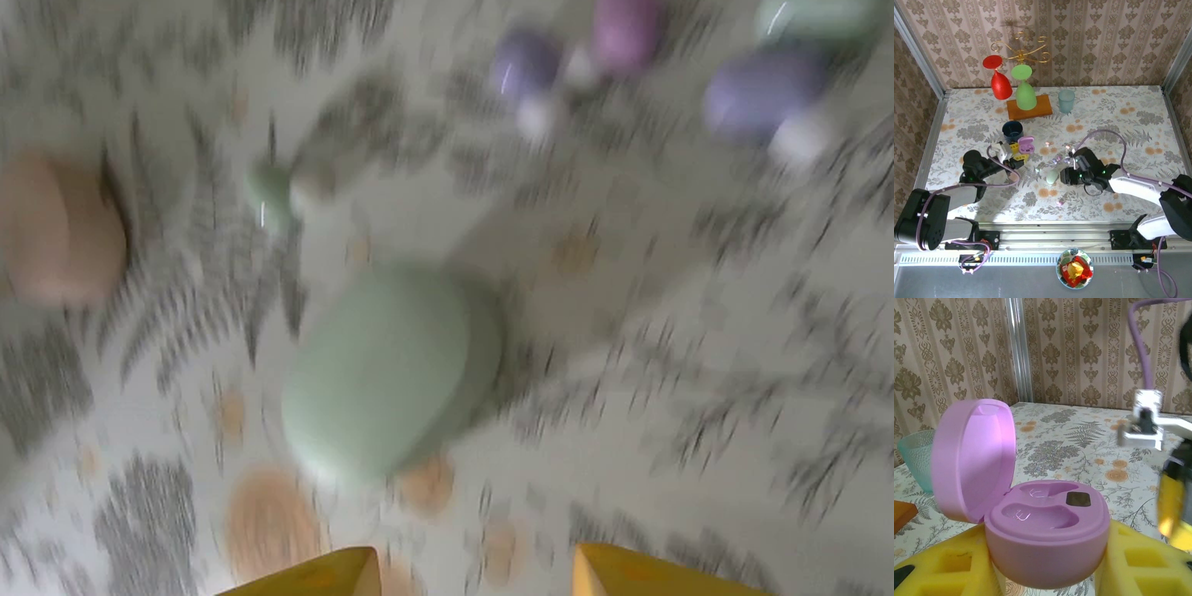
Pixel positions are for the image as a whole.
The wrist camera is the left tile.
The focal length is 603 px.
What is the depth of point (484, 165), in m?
0.155
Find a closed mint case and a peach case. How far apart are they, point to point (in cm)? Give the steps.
Closed mint case: pixel (380, 369), depth: about 13.4 cm
Peach case: pixel (58, 224), depth: about 20.0 cm
Offset in the image plane: about 12.7 cm
Depth offset = 20.0 - 13.4 = 6.6 cm
Straight-line distance = sqrt(offset in the image plane^2 + depth offset^2) = sqrt(12.7^2 + 6.6^2) = 14.3 cm
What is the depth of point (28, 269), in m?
0.206
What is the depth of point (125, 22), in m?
0.230
